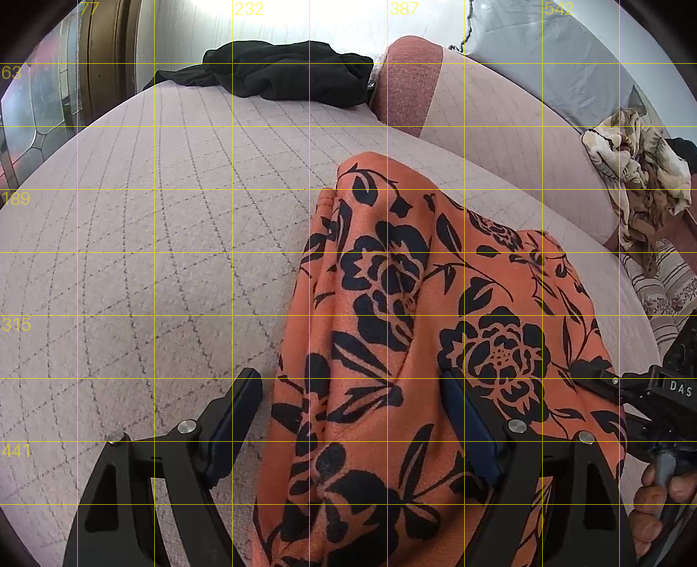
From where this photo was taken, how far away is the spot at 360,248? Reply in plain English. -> I'd say 11.6 centimeters.
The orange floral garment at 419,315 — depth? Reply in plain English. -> The depth is 11.3 centimeters.
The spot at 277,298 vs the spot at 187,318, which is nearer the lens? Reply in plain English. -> The spot at 187,318, it seems.
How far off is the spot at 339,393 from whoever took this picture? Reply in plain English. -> Roughly 8.4 centimeters from the viewpoint.
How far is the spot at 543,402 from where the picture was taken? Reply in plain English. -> Somewhere near 10.4 centimeters.
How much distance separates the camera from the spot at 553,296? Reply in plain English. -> Around 15.2 centimeters.
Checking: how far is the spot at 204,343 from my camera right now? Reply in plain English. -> 12.2 centimeters.
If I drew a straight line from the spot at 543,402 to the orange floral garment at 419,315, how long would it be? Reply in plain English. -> ~8.8 centimeters
